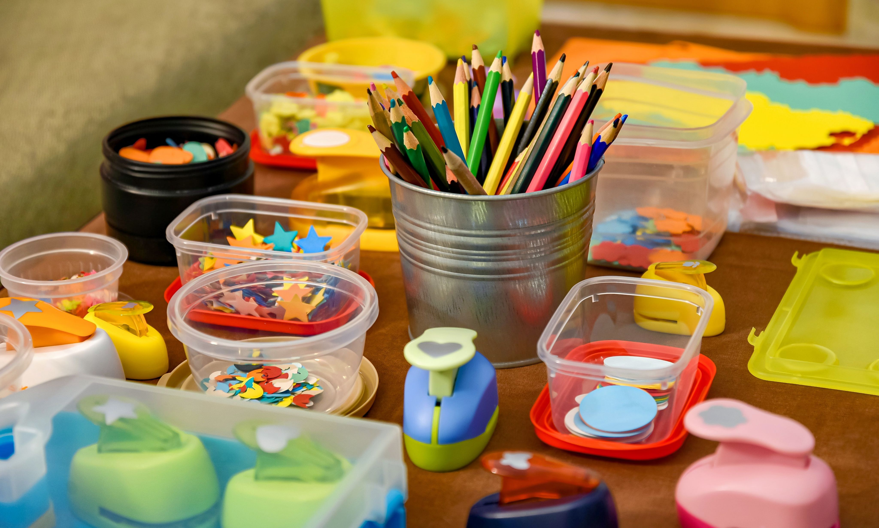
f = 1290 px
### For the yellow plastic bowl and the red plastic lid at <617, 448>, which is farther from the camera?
The yellow plastic bowl

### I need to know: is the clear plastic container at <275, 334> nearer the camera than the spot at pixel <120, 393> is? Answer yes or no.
No

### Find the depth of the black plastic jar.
Around 84.0 cm

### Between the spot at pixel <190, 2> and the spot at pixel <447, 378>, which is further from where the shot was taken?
The spot at pixel <190, 2>

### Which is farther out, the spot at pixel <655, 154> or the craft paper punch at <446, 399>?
The spot at pixel <655, 154>

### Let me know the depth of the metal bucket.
Around 70.9 cm

